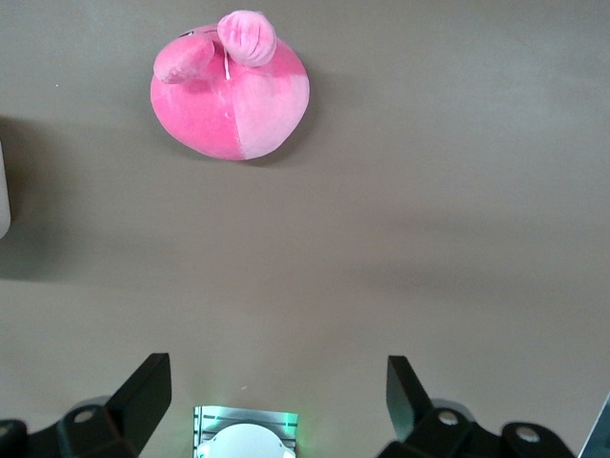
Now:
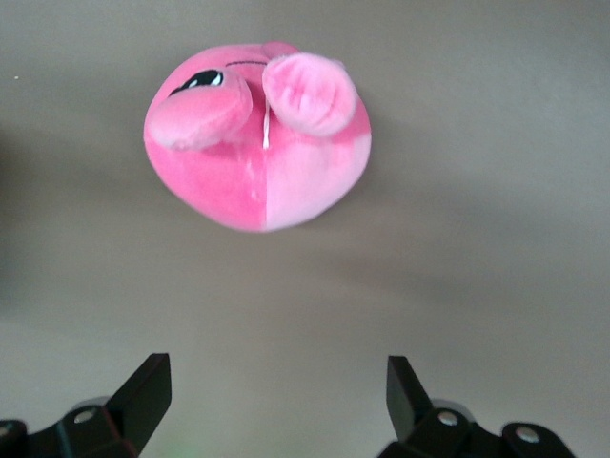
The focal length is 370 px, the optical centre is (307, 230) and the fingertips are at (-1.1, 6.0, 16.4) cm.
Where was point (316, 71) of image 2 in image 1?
[246, 17]
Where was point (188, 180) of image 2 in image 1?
[183, 117]
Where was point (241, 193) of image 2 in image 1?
[218, 116]
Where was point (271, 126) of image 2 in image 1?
[229, 64]
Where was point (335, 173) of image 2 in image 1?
[280, 99]
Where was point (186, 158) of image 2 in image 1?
[179, 100]
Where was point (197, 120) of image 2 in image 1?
[181, 53]
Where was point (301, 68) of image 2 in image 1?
[237, 18]
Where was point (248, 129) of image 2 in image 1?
[215, 68]
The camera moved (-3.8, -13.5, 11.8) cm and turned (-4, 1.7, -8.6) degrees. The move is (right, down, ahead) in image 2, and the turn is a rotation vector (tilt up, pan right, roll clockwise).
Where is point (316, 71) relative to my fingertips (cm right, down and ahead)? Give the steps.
Match in image 1: (246, 17)
Lens distortion: small
Corrected for the turn = (246, 17) rotated by (4, -1.7, 8.6) degrees = (268, -28)
Parallax in y = -28 − 71 = -99 px
Pixels from centre = -28 − 230 = -258 px
Depth = (focal length × move down − pixels from centre × move ahead) / parallax = (370 × (-13.5) − (-258) × 11.8) / (-99) = (-4995 − (-3044.4)) / (-99) = -1950.6 / (-99) = 19.7 cm
Right of the camera = (x − centre x) × depth / focal length = (316 − 307) × 19.7 / 370 = 0.5 cm
Down from the camera = (y − centre y) × depth / focal length = (71 − 230) × 19.7 / 370 = -8.5 cm
Offset = (right, down, depth) − fingertips = (0.5, -8.5, 19.7) − (-1.1, 6.0, 16.4) = (1.6, -14.5, 3.3) cm
Between the fingers? no
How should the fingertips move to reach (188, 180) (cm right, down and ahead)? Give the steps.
Match in image 1: (183, 117)
Lens distortion: small
Corrected for the turn = (183, 117) rotated by (4, -1.7, 8.6) degrees = (188, 68)
Parallax in y = 68 − 180 = -112 px
Pixels from centre = 68 − 230 = -162 px
Depth = (focal length × move down − pixels from centre × move ahead) / parallax = (370 × (-13.5) − (-162) × 11.8) / (-112) = (-4995 − (-1911.6)) / (-112) = -3083.4 / (-112) = 27.5 cm
Right of the camera = (x − centre x) × depth / focal length = (188 − 307) × 27.5 / 370 = -8.8 cm
Down from the camera = (y − centre y) × depth / focal length = (180 − 230) × 27.5 / 370 = -3.7 cm
Offset = (right, down, depth) − fingertips = (-8.8, -3.7, 27.5) − (-1.1, 6.0, 16.4) = (-7.7, -9.7, 11.1) cm
Between the fingers? no
